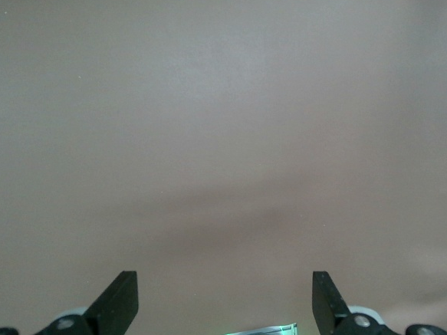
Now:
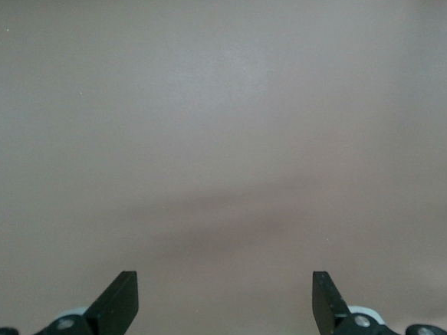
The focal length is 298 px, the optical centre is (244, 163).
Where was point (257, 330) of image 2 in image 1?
[254, 314]
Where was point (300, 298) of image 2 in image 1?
[296, 283]
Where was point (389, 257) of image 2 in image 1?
[384, 244]
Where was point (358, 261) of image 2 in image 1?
[354, 247]
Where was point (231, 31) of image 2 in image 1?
[230, 17]
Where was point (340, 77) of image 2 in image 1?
[338, 64]
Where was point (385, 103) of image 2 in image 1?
[383, 91]
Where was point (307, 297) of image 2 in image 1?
[303, 282]
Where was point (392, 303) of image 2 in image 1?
[386, 288]
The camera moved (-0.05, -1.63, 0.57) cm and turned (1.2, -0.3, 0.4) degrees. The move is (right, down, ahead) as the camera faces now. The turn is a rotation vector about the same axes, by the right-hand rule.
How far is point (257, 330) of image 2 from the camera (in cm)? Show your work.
In image 1: (254, 314)
Lens distortion: small
Without the rotation = (254, 314) rotated by (-1.2, 0.3, -0.4) degrees = (257, 322)
Parallax in y = 322 - 330 = -8 px, too small to triangulate
Depth by eye ~ 70.9 cm
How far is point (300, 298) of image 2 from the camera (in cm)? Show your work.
In image 1: (296, 283)
Lens distortion: small
Without the rotation = (296, 283) rotated by (-1.2, 0.3, -0.4) degrees = (299, 290)
Parallax in y = 290 - 298 = -8 px, too small to triangulate
Depth by eye ~ 70.7 cm
